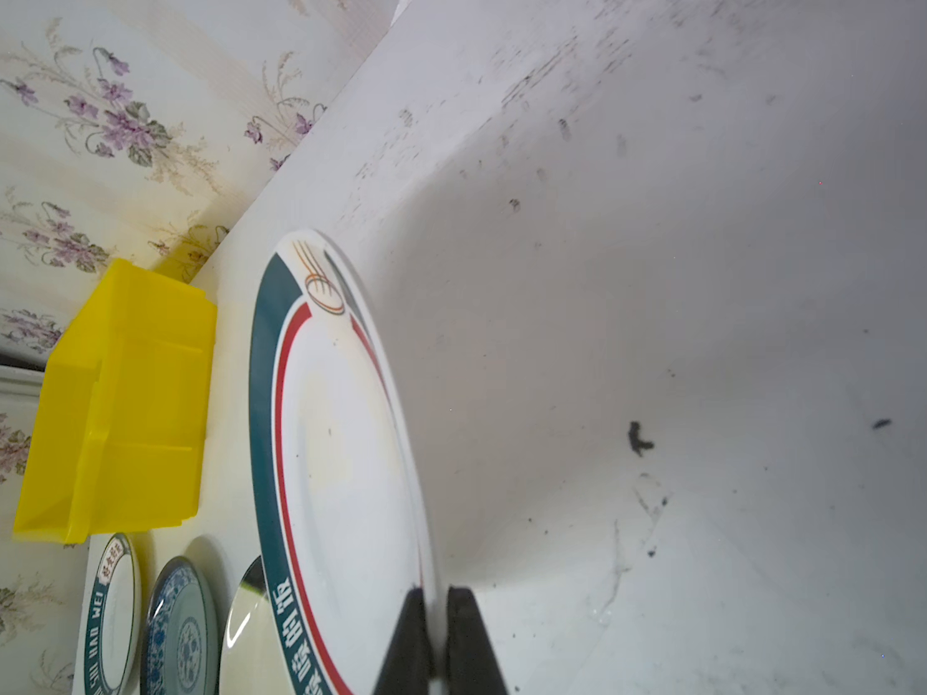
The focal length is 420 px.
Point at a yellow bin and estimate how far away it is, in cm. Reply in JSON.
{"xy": [112, 476], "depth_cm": 35.5}
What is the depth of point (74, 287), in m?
0.592
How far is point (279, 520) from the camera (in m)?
0.205
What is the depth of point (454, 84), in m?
0.269
